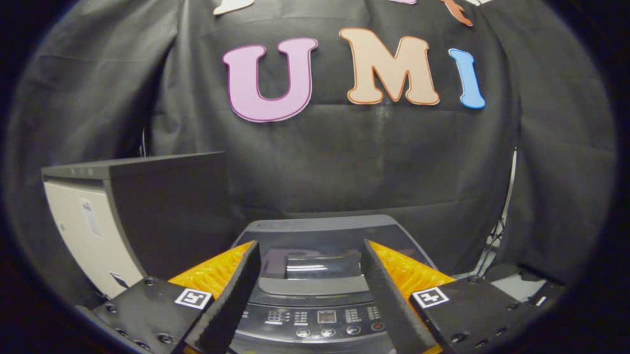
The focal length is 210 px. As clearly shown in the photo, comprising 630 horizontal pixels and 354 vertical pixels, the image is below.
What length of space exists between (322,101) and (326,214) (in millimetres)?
252

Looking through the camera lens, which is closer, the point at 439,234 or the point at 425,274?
the point at 425,274

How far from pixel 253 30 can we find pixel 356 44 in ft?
0.75

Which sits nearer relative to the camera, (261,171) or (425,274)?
(425,274)

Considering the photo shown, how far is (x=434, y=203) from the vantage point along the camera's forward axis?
1.334ft

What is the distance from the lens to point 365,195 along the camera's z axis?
40.5 cm

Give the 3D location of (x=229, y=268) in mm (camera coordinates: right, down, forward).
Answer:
(-49, 61, 103)

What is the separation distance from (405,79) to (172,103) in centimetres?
52.9

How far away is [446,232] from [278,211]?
1.287 ft

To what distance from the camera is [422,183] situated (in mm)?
397

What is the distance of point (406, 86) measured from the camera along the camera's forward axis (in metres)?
0.36

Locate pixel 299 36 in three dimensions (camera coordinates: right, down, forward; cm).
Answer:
(-3.2, -33.3, 34.0)

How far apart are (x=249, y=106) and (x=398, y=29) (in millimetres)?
391

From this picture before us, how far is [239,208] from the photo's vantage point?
0.43 m

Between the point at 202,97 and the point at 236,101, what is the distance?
0.300 feet

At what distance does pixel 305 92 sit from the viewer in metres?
0.36

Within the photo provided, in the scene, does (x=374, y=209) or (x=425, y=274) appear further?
(x=374, y=209)

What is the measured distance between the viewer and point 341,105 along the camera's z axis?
370 mm

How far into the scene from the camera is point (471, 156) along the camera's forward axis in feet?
1.26

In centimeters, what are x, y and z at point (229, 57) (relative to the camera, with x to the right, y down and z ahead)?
(-18.6, -29.0, 35.0)

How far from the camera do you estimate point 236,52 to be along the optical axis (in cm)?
34.9
